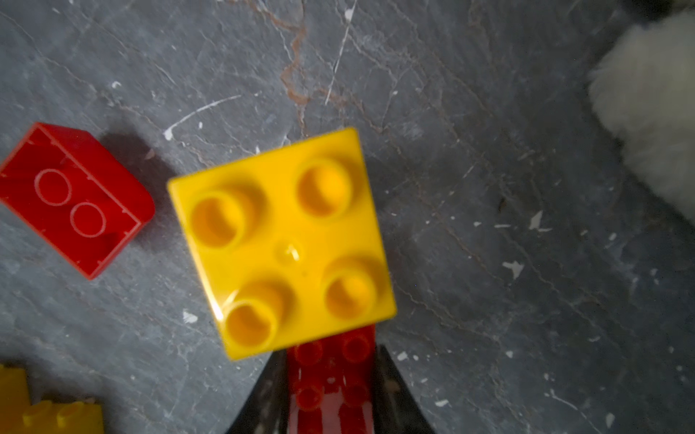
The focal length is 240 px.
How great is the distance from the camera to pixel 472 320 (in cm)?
12.8

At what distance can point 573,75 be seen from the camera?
0.109 metres

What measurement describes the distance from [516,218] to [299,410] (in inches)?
4.87

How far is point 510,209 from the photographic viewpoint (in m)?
0.118

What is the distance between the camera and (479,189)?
116 millimetres

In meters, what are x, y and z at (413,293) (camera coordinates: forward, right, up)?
(0.124, 0.040, -0.036)

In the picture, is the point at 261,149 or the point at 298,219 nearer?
the point at 298,219

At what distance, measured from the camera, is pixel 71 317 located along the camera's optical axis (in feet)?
0.397

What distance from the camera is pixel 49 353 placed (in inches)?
4.88

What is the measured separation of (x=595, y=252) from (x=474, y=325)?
0.069 meters

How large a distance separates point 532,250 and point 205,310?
0.167 meters

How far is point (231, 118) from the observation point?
0.108 m

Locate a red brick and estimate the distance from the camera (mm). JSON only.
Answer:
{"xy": [331, 376], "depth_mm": 81}

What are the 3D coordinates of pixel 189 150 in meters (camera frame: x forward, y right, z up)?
(0.110, -0.065, 0.028)

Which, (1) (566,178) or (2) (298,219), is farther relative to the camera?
(1) (566,178)

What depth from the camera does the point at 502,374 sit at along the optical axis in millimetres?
133

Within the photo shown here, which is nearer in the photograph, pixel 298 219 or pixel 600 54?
pixel 298 219

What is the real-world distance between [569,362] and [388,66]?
0.174 meters
